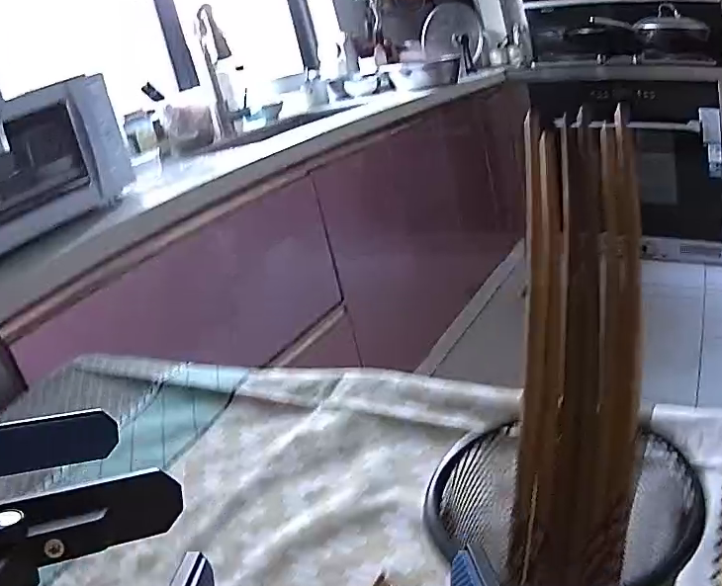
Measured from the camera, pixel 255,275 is 1118 millimeters away.
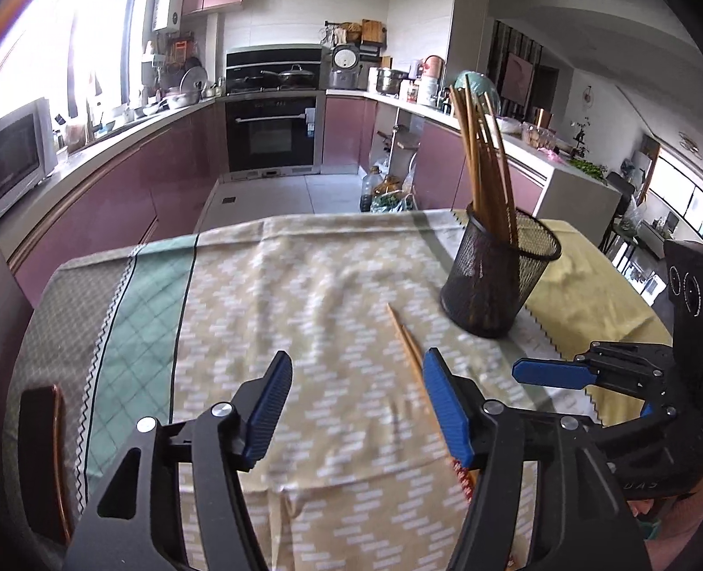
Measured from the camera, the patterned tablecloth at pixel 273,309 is 234 millimeters away.
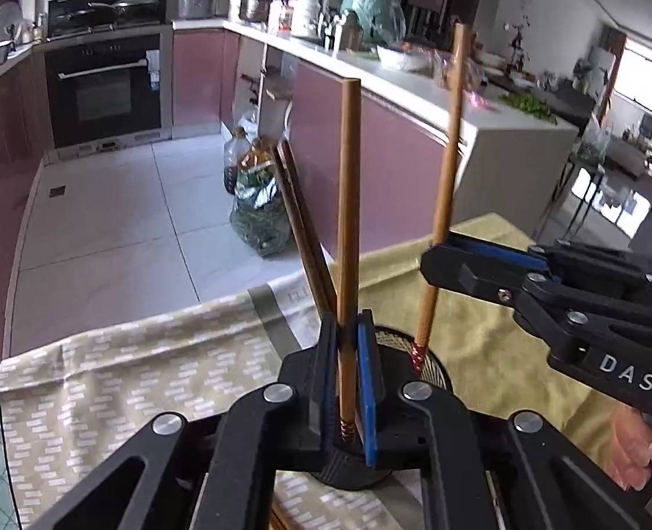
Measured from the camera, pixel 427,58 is 961 millimeters away.
